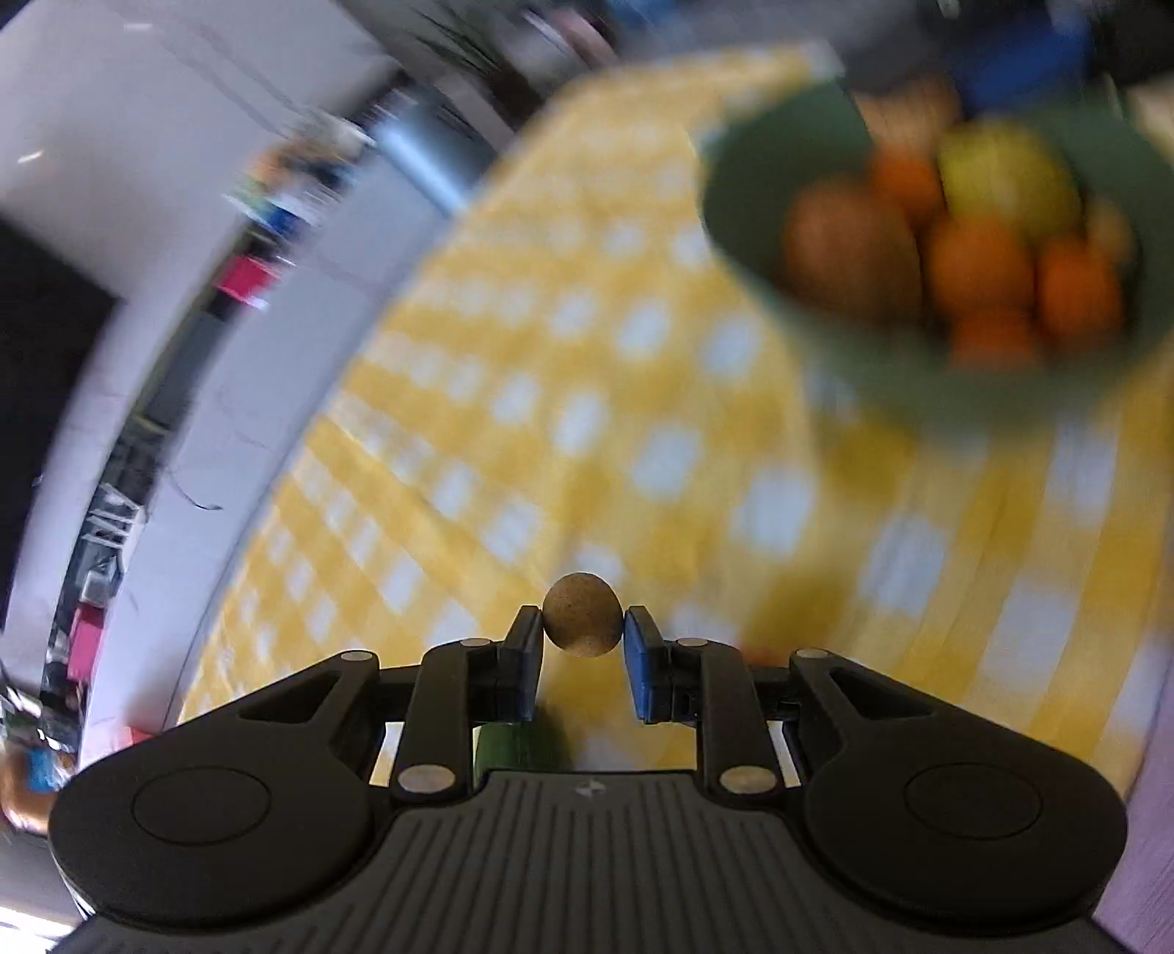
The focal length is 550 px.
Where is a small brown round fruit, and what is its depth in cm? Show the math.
Position in the image: (582, 613)
Edges: (582, 572), (582, 657)
Size in the image = 657 - 572 = 85 px
True size ≈ 2.3 cm
Depth = focal length * true size / size in the image = 550 * 2.3 / 85 = 14.9 cm
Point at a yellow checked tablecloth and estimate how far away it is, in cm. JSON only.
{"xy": [514, 441], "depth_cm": 28.6}
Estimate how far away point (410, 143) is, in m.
1.197
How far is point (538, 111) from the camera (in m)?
1.604
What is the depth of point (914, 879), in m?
0.038
